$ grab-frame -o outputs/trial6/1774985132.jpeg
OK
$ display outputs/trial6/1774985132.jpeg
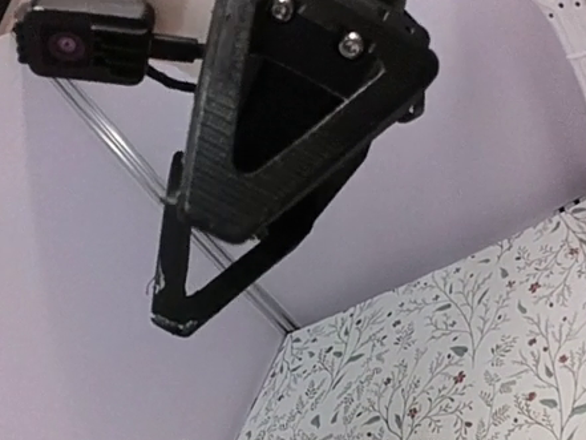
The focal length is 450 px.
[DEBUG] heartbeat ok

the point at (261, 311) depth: 101 cm.
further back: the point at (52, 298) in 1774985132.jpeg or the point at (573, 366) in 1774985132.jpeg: The point at (52, 298) in 1774985132.jpeg.
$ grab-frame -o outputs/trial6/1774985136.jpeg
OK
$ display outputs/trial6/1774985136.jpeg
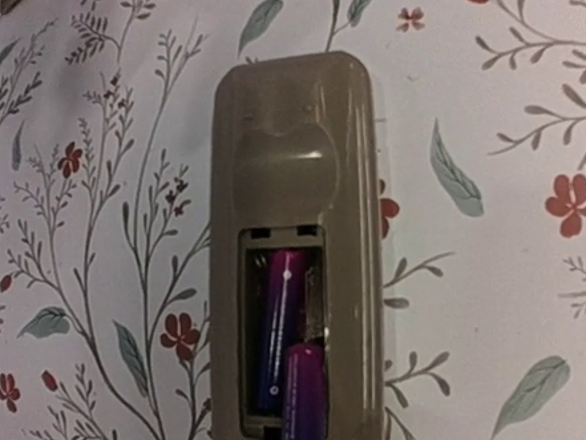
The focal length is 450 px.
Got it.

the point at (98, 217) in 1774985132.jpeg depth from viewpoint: 82 cm.
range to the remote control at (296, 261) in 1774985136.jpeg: 12 cm.
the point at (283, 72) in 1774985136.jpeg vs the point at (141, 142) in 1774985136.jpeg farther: The point at (141, 142) in 1774985136.jpeg.
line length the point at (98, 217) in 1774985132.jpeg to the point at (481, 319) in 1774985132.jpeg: 69 cm.
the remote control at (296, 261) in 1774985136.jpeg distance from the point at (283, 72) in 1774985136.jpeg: 5 cm.
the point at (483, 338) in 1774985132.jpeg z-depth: 55 cm.
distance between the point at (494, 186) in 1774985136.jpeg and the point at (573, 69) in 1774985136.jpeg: 5 cm.
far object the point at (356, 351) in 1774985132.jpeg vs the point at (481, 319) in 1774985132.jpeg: The point at (356, 351) in 1774985132.jpeg.
